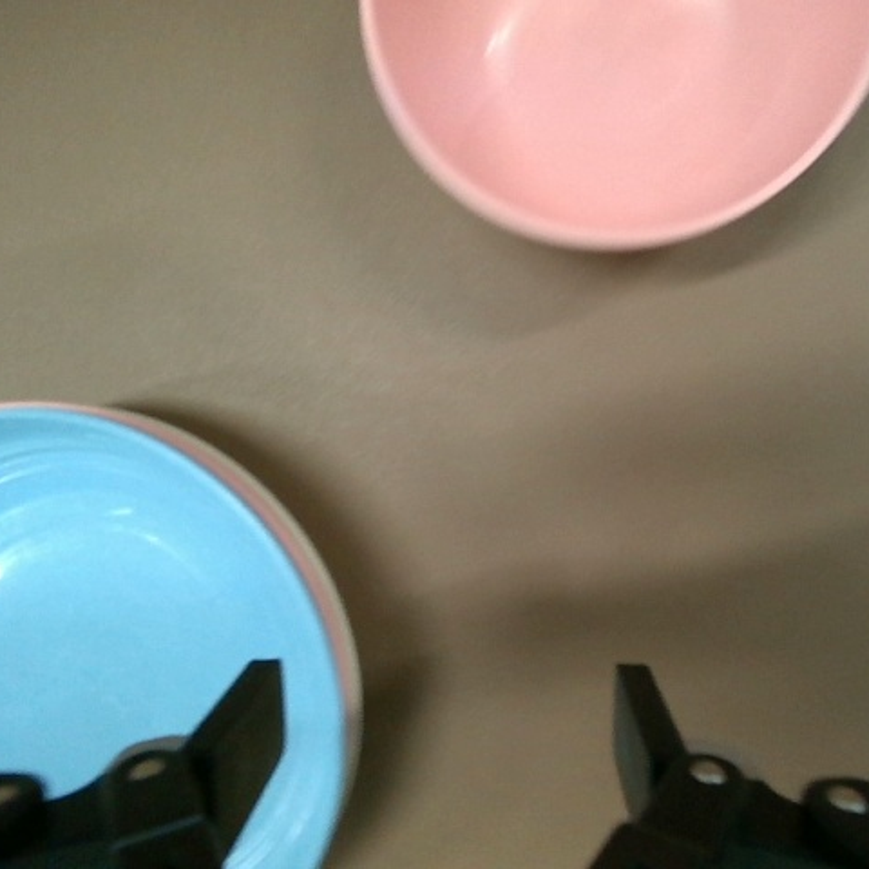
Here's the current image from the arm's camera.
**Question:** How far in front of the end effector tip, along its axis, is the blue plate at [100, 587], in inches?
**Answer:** 3.7 in.

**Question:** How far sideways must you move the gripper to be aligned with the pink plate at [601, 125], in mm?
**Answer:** Right: 44 mm.

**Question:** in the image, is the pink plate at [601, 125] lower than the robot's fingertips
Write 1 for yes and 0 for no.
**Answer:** 0.

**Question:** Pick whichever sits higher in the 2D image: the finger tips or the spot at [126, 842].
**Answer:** The finger tips.

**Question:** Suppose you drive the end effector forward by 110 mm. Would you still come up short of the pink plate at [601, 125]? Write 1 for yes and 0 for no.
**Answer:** 0

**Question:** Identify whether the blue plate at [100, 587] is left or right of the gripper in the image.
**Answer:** Left.

